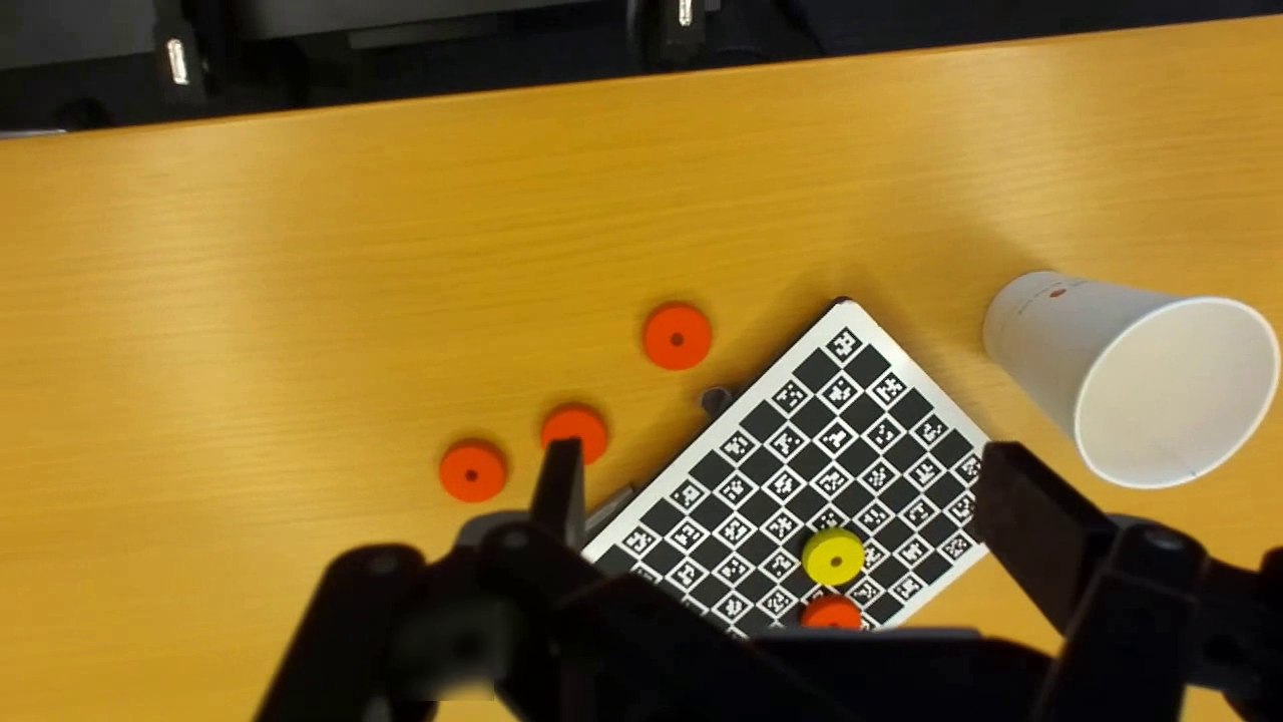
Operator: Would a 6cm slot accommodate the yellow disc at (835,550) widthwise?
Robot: Yes
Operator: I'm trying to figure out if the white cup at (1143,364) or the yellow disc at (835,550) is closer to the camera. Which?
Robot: The white cup, by the look of it.
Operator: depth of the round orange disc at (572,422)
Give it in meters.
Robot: Roughly 0.404m.
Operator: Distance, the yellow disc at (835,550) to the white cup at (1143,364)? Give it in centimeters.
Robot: Close to 18.5cm.
